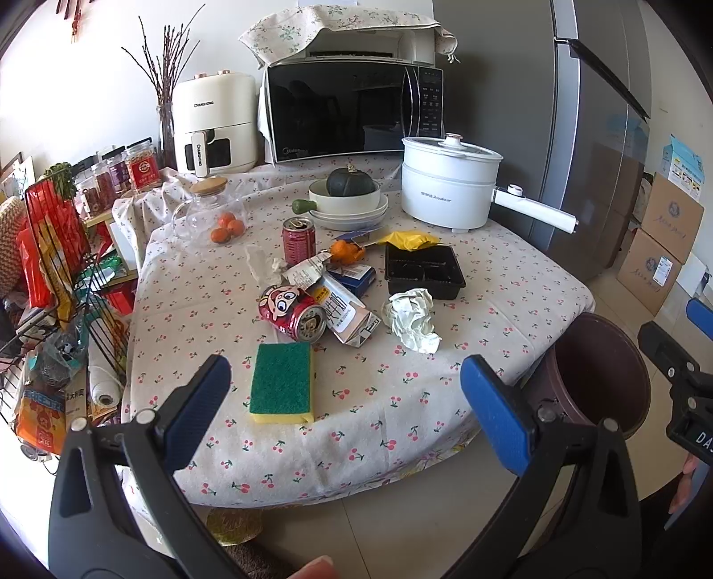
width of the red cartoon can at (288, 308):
5.4 centimeters
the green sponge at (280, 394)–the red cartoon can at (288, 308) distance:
9.9 centimeters
